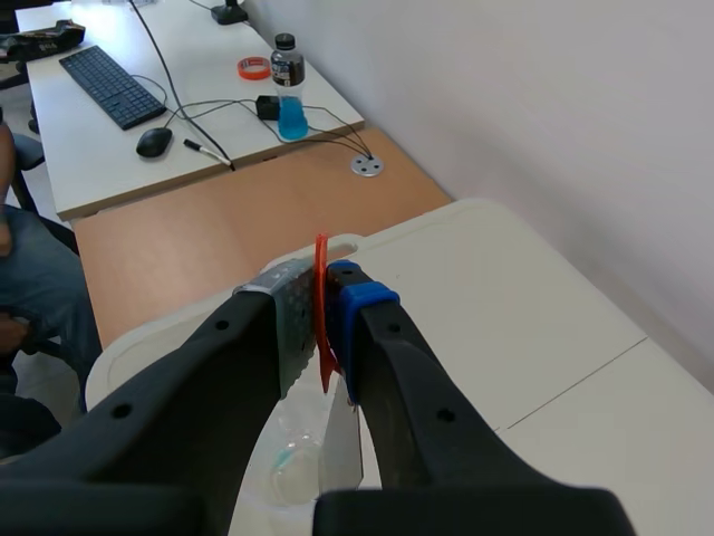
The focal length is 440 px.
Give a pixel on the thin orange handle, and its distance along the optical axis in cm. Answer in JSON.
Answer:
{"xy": [321, 318], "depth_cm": 12.4}

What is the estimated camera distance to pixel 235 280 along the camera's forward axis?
77.7 cm

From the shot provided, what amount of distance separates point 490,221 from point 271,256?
0.41 m

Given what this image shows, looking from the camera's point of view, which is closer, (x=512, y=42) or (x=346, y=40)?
(x=512, y=42)

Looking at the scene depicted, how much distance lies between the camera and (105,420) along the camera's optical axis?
0.202ft

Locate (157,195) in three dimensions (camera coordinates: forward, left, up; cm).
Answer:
(90.4, 42.8, 14.6)

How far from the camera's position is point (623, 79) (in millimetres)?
528

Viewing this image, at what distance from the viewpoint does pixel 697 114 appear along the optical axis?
0.47 meters

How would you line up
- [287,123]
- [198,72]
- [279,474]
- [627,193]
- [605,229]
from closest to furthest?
[279,474] < [627,193] < [605,229] < [287,123] < [198,72]

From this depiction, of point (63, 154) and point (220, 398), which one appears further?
point (63, 154)

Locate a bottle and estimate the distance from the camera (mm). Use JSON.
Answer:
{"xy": [288, 84], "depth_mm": 923}

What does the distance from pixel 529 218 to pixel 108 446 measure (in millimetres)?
777

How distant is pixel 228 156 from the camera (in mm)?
970

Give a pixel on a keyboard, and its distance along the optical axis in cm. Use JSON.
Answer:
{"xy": [109, 84], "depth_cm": 111.4}

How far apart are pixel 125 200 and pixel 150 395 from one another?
0.97 metres

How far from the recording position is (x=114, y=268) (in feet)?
2.57

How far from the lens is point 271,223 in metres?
0.86

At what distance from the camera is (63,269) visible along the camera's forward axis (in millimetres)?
1002

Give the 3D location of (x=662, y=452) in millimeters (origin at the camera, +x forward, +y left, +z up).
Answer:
(405, -281, -176)

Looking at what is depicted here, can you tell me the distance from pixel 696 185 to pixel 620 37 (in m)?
0.20
